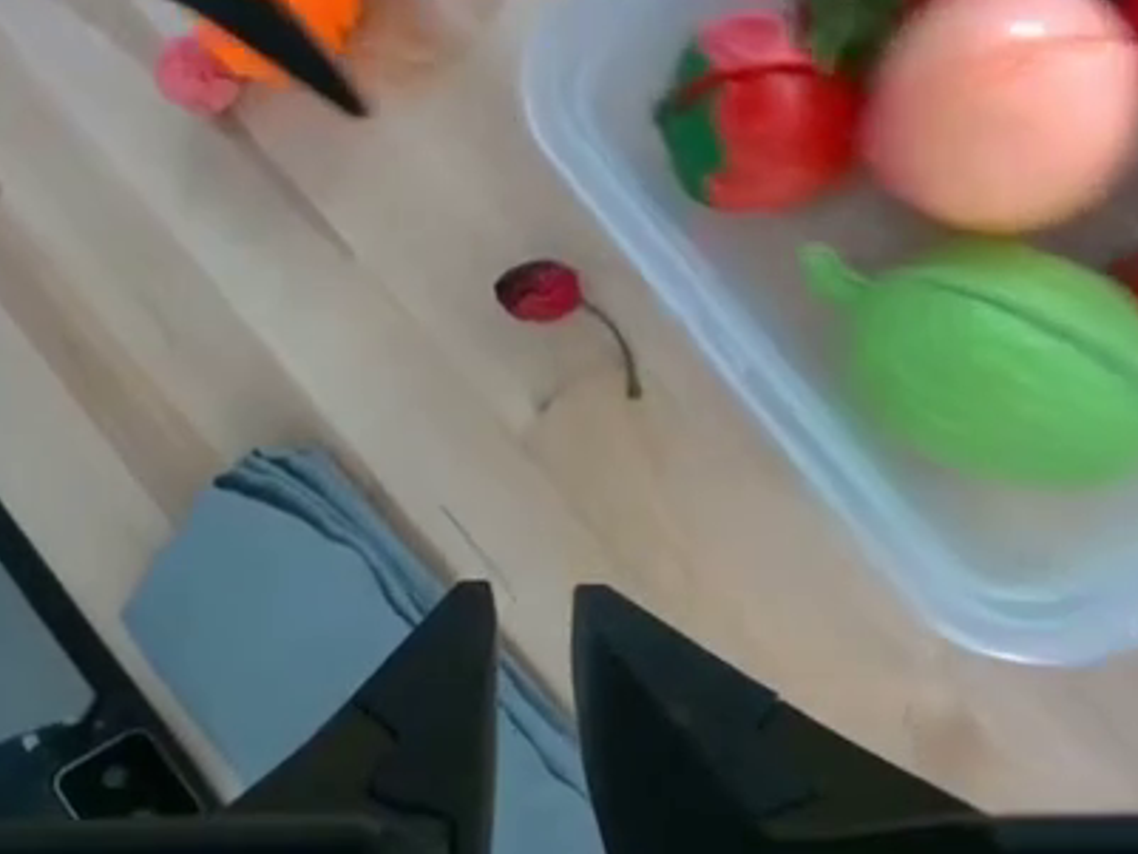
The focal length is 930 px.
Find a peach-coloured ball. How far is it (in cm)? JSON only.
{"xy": [1017, 75], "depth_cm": 17.8}
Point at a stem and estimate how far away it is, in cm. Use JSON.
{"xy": [631, 373], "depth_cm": 26.5}
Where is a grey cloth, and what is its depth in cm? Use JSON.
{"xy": [285, 594], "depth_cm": 30.5}
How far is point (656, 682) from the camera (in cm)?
8.0
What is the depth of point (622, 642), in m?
0.089
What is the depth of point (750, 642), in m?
0.263
